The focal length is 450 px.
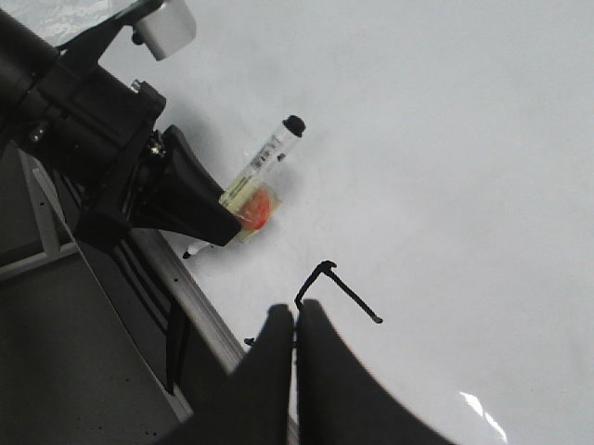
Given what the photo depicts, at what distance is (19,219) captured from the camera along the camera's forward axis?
116.3cm

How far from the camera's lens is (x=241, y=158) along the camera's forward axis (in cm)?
37.2

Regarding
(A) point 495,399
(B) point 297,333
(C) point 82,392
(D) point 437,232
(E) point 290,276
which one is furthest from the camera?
(C) point 82,392

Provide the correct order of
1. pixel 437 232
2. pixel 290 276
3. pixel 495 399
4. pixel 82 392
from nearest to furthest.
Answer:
1. pixel 495 399
2. pixel 437 232
3. pixel 290 276
4. pixel 82 392

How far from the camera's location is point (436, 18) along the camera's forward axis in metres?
0.33

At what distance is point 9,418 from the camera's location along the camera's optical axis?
44.20 inches

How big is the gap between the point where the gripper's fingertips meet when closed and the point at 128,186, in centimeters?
16.0

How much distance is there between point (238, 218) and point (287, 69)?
0.14 m

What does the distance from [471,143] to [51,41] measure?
1.501 ft

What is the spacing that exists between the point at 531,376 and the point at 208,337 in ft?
0.70

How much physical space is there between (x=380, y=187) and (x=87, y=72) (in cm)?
19.5

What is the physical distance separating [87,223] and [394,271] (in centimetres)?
18.9

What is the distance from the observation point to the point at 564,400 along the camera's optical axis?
25.3cm

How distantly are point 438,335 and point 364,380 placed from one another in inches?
8.96

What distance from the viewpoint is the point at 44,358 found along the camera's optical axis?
115.6 cm

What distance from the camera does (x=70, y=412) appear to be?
109.2cm

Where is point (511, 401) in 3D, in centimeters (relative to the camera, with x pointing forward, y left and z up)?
(26.4, -12.1, -10.9)

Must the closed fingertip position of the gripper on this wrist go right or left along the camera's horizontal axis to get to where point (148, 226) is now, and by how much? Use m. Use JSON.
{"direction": "left", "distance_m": 0.097}

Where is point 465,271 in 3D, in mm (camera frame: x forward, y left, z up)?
(287, -103, -37)

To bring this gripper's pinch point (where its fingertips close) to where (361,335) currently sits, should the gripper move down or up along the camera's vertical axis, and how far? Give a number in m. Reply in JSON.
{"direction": "down", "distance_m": 0.051}

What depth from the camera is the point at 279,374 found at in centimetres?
7.9

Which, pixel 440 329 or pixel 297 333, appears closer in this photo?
pixel 297 333

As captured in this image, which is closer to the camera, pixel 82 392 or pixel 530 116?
pixel 530 116

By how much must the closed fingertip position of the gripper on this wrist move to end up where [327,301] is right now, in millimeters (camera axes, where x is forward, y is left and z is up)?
(204, -18, -31)

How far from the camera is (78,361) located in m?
1.13

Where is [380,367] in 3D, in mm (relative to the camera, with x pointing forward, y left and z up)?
(298, -52, -101)

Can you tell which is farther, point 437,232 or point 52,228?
point 52,228
